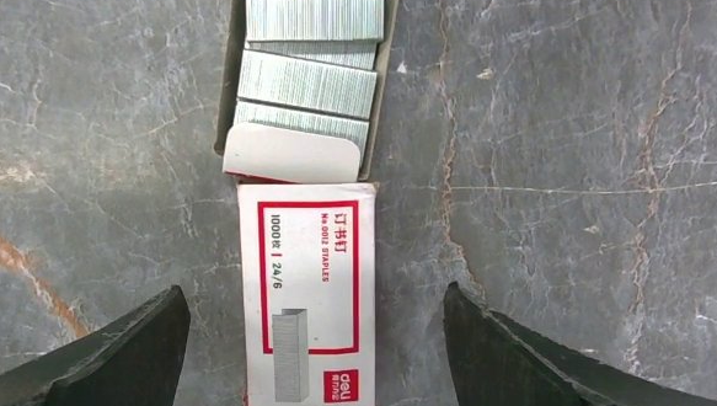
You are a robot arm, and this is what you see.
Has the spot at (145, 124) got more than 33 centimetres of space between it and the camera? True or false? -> False.
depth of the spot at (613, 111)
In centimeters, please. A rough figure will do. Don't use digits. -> Sixteen centimetres.
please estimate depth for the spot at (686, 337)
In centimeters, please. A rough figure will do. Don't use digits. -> Eighteen centimetres.
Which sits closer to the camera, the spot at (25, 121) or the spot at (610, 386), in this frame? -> The spot at (610, 386).
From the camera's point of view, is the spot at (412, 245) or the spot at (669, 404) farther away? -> The spot at (412, 245).
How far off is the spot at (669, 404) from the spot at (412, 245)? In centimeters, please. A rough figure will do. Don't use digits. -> Nine centimetres.
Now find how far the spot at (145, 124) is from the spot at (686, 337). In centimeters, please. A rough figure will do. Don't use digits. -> Eighteen centimetres.
